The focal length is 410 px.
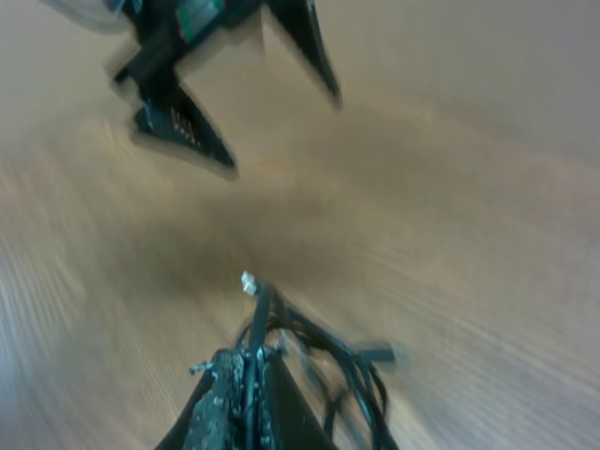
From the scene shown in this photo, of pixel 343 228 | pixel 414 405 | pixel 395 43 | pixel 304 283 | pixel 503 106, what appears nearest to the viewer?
pixel 414 405

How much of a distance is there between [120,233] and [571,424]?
0.470 metres

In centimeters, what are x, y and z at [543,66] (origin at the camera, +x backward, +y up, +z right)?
(-48.6, 17.9, 27.3)

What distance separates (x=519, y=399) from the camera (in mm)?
310

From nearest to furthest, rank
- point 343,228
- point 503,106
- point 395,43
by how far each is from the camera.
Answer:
point 343,228
point 503,106
point 395,43

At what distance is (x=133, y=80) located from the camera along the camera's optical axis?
0.224 meters

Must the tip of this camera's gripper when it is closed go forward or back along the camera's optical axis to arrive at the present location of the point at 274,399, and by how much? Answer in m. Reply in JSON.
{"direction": "back", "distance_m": 0.026}

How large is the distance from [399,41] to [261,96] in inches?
9.60

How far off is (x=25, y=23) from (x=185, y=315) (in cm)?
59.8

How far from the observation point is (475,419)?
0.301 meters

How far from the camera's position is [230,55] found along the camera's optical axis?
891mm

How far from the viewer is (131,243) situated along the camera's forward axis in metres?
0.473

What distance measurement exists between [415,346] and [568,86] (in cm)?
34.9

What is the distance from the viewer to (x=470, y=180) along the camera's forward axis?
49.1 centimetres

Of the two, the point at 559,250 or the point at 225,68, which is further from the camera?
the point at 225,68

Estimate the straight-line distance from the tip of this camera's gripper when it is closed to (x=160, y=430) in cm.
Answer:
27.0

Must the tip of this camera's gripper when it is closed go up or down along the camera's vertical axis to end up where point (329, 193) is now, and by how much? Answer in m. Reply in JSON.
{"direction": "up", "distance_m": 0.073}

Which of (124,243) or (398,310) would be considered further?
(124,243)

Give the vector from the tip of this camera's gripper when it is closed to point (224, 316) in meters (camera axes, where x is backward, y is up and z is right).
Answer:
(-0.289, -0.053, -0.063)

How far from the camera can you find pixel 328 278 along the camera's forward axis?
406 millimetres

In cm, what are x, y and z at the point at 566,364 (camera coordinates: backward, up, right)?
(-32.6, -10.5, 19.9)

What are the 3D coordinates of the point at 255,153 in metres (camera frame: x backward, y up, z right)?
(-0.587, 0.104, -0.066)

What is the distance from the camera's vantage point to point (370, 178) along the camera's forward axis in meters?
0.516

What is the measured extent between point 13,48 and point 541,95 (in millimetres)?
789

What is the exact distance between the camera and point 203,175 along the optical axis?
56.0 centimetres

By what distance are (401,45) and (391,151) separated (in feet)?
0.591

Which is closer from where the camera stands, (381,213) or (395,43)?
(381,213)
